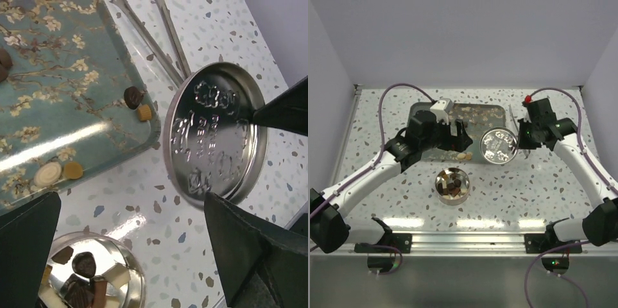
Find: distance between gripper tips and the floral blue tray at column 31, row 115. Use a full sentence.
The straight-line distance between the gripper tips and the floral blue tray at column 31, row 115 is 24.5 centimeters.
